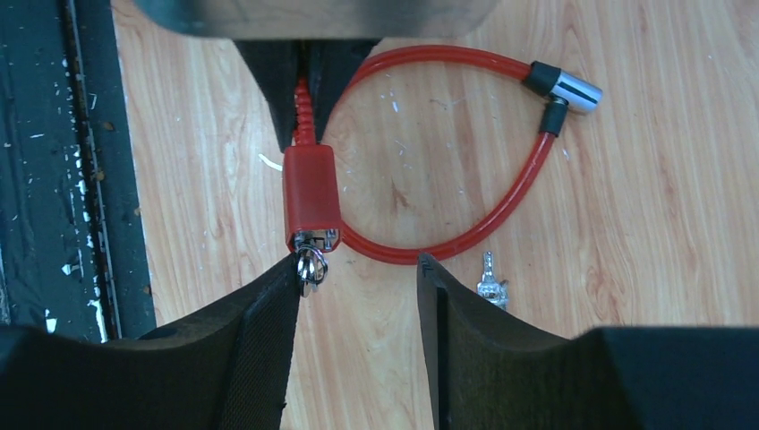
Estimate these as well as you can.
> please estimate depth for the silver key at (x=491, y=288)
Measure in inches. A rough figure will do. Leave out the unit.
12
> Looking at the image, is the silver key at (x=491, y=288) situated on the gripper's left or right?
right
